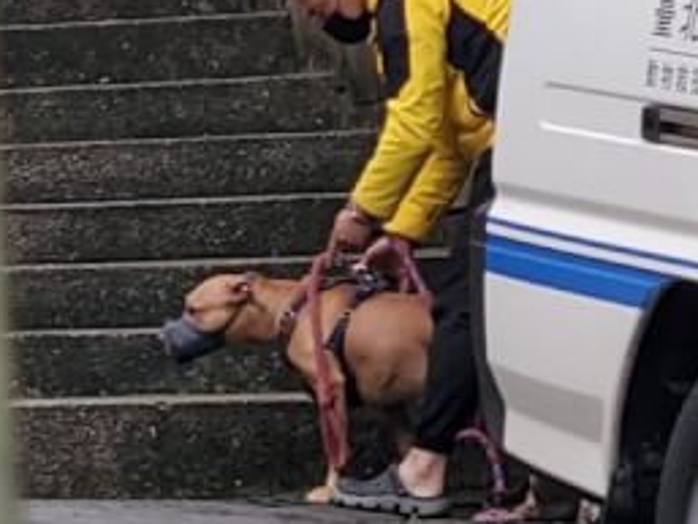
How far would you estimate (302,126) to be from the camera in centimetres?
2638

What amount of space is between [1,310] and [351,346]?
64.3 feet

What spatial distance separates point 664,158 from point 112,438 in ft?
26.0

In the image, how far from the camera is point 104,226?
24905 millimetres

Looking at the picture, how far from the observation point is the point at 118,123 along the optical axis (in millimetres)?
26651

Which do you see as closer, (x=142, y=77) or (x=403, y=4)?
(x=403, y=4)

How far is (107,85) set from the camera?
2696 centimetres

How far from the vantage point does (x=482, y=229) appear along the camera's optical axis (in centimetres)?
1608

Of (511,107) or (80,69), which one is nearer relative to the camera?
(511,107)

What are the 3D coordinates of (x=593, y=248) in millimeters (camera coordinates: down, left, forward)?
(-27, -482, 15111)

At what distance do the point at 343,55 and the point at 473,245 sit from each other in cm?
1034

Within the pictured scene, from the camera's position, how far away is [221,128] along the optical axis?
26.5 m

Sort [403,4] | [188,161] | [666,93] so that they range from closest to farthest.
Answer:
[666,93] < [403,4] < [188,161]

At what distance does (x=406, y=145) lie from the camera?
21.9 metres

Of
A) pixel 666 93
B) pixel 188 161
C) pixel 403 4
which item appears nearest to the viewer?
pixel 666 93

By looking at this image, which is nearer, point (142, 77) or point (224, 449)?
point (224, 449)

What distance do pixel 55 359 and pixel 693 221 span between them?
9.10 metres

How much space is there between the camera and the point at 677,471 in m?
14.8

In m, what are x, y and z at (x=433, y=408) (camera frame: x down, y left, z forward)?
(0.42, -0.24, 21.76)

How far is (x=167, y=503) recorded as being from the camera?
22.3 meters

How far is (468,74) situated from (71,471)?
179cm

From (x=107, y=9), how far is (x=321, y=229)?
3429 millimetres

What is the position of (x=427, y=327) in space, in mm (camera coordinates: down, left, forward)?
(188, -227, 22131)
